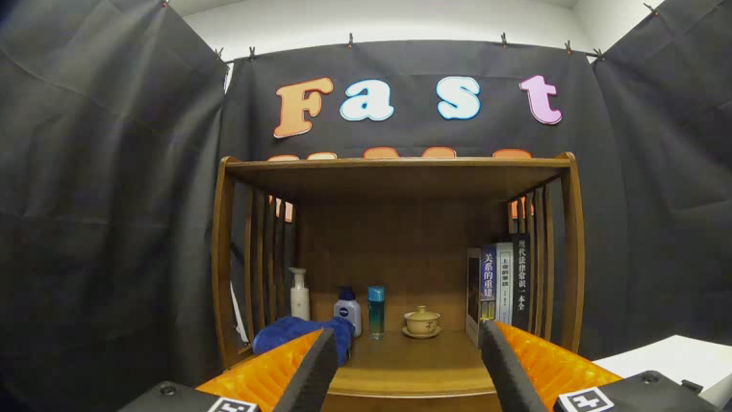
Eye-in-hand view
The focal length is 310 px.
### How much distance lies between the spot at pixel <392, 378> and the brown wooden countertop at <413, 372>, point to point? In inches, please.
about 1.9 inches

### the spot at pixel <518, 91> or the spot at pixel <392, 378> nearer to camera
the spot at pixel <392, 378>

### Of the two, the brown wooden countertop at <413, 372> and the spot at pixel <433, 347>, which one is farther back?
the spot at pixel <433, 347>

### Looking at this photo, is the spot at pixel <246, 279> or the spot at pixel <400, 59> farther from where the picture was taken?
the spot at pixel <400, 59>

